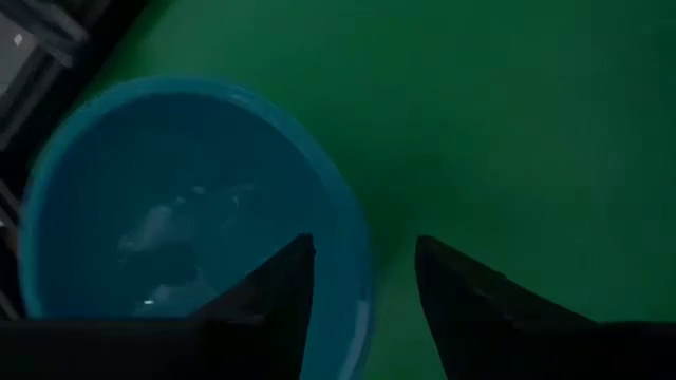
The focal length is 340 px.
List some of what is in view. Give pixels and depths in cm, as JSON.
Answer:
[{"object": "small blue bowl", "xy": [181, 211], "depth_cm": 17.3}]

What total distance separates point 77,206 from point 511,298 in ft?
0.565

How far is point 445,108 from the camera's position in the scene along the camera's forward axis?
0.163 metres

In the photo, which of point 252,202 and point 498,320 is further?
point 252,202

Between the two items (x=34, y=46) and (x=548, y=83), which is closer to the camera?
(x=548, y=83)

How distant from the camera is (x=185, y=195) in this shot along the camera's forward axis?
17.1 centimetres

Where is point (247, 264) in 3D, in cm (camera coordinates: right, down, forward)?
(-4.7, 3.6, 17.3)

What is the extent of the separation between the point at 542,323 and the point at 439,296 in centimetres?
3.0

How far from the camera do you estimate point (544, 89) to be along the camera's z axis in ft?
0.502

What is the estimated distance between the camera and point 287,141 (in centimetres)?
11.7

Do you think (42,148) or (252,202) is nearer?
(252,202)

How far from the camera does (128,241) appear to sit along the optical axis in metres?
0.167

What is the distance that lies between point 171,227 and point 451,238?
0.460 ft

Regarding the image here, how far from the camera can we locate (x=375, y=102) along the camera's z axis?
170mm

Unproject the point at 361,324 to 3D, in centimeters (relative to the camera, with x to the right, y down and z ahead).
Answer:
(0.7, 4.2, 11.0)

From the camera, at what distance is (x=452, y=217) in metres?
0.166

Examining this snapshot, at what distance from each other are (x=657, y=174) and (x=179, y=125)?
20.5cm

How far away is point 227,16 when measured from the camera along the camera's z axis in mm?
184
